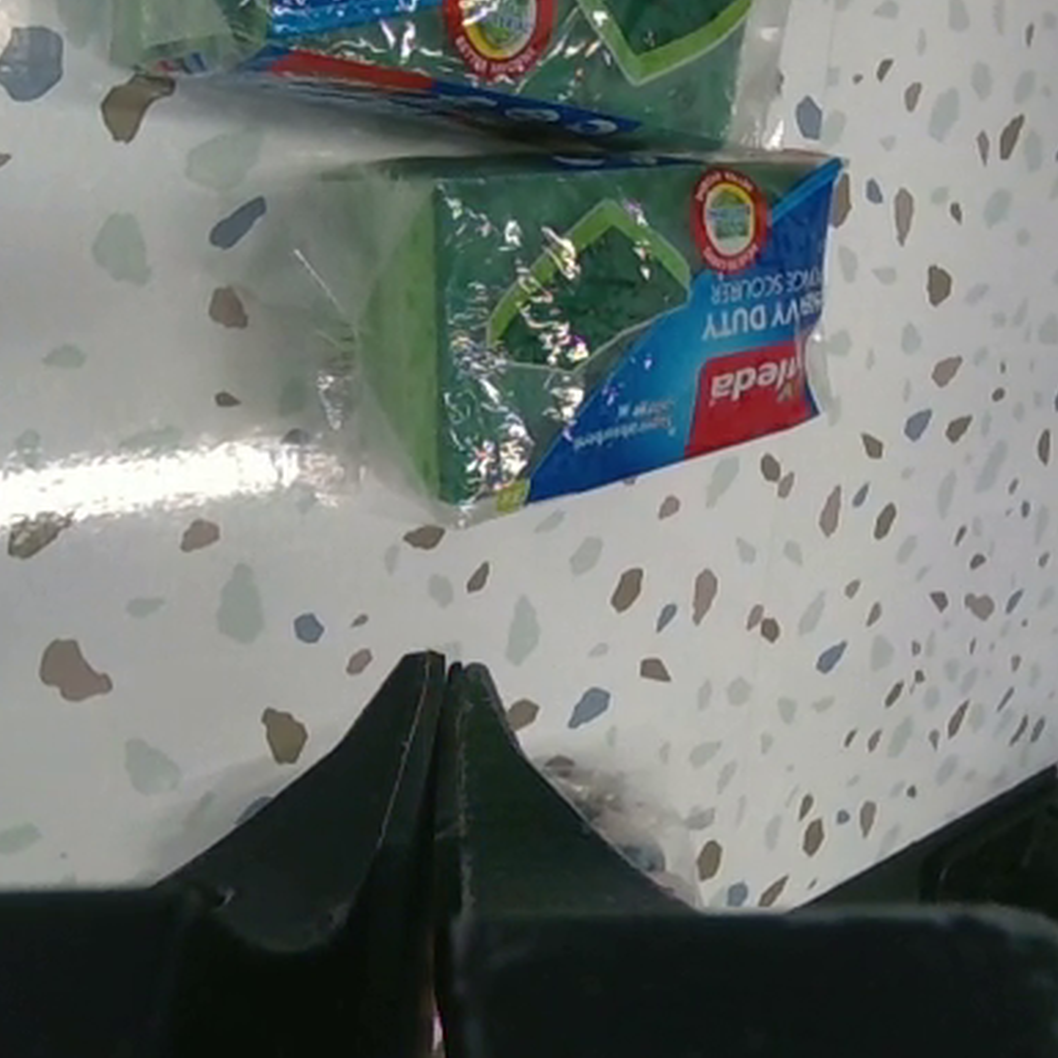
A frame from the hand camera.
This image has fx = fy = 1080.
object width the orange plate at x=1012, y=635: no orange plate in view
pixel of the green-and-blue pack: x=583, y=325
